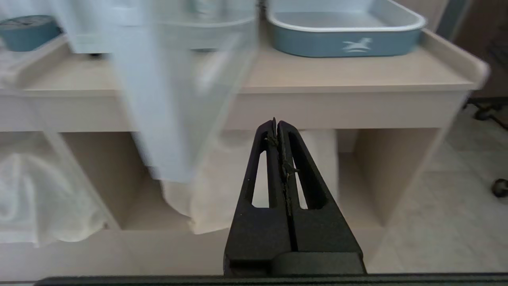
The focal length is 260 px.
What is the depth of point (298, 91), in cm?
46.5
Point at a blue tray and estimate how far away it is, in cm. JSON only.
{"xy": [345, 37], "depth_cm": 52.0}
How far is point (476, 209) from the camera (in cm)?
130.5
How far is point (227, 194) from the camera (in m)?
0.759
